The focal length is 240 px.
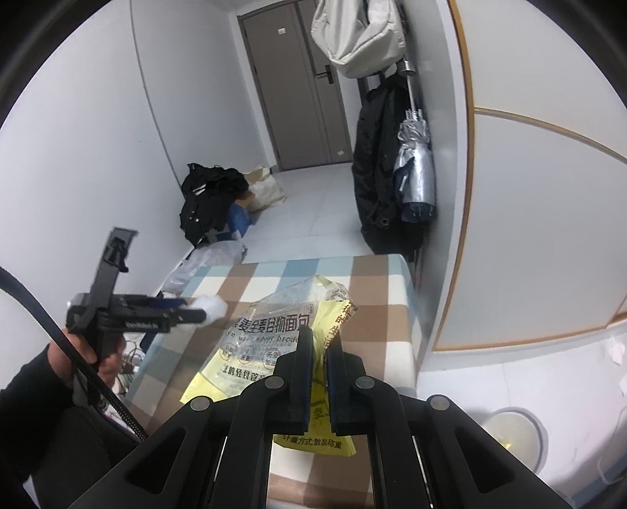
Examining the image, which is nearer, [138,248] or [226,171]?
[138,248]

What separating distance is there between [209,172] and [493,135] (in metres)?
1.492

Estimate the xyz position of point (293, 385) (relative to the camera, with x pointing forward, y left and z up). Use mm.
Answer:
(79, 9, -40)

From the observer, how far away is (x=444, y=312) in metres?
0.463

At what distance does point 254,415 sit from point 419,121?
500 mm

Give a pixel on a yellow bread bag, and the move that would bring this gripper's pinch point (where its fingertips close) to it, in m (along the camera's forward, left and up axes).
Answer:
(274, 333), offset (0.005, 0.027, 0.001)

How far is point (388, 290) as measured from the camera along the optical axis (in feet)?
1.180

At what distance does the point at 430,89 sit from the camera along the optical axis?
290 millimetres

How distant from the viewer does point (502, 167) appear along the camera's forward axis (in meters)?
0.247

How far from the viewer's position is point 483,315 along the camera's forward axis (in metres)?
0.451

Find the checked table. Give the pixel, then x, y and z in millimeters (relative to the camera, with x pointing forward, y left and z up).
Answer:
(376,313), at (331, -81, -60)

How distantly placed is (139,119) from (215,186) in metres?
0.656

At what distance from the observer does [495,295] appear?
0.405 metres

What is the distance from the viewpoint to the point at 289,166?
252.8 cm

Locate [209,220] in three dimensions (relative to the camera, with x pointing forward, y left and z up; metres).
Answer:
(1.156, 0.576, 0.269)

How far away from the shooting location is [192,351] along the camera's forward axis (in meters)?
0.344

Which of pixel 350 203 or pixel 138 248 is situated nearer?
pixel 138 248

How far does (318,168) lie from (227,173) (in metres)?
1.258

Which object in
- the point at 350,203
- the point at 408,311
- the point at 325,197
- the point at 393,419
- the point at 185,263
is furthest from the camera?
the point at 325,197
